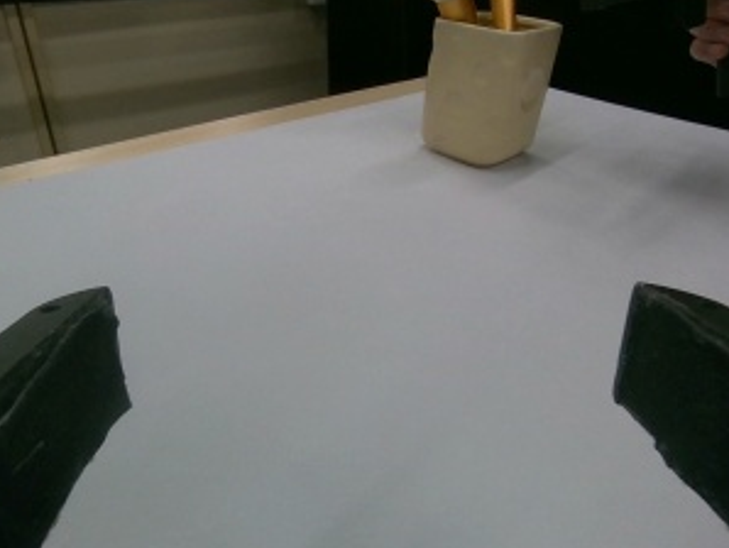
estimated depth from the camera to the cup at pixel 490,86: 406 millimeters
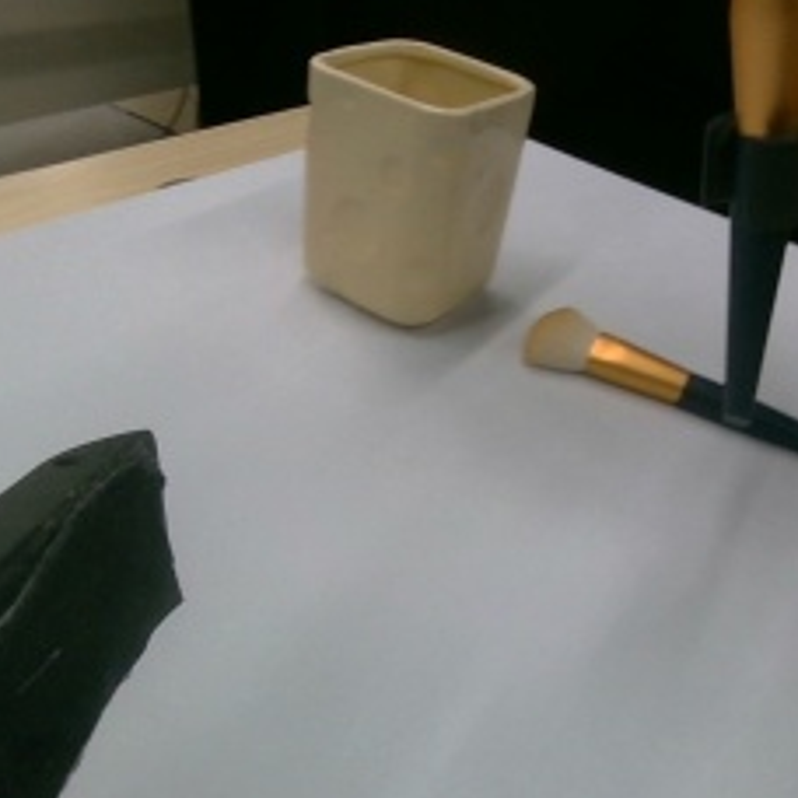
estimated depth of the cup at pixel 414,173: 312 millimeters
